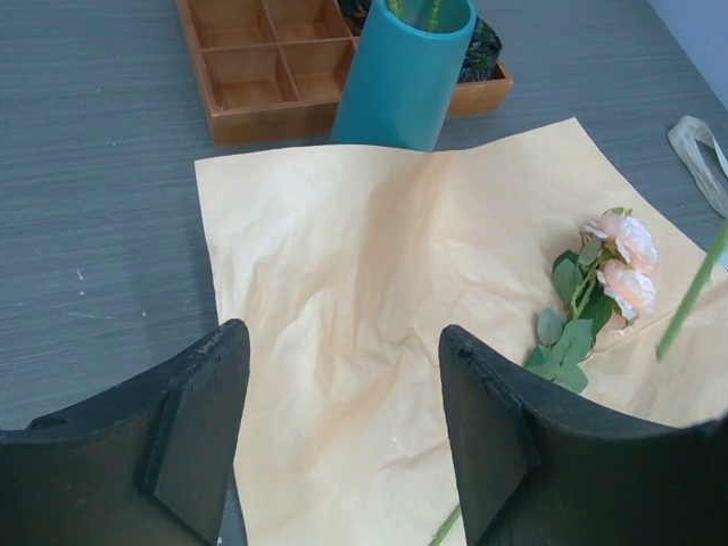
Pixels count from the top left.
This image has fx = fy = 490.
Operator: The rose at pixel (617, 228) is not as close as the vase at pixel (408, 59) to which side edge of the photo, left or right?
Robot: left
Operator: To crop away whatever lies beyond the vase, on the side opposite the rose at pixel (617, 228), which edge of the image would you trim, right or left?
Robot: left
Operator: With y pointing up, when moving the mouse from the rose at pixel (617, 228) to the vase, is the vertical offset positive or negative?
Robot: positive
